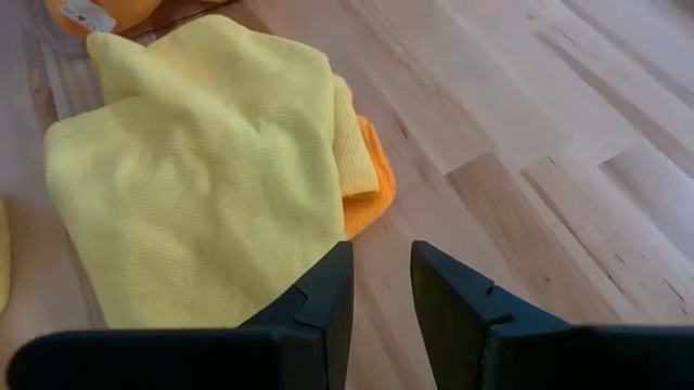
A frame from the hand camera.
Q: Moving sideways, through which edge could the white tag at pixel <100, 17> leave the frame only after the longer trip: right or left?
A: Right.
Q: Bucketing x into two bins where bin 0 is the left half, which does the white tag at pixel <100, 17> fall in, column 1 or column 0?
A: Column 0.
Q: To get the yellow towel at pixel <191, 169> more centred, should the arm rotate the camera a bit left?
A: Yes.
Q: A puck slides from the yellow towel at pixel <191, 169> horizontally toward the right border of the image. Will it go over the image's central vertical line?
A: Yes.
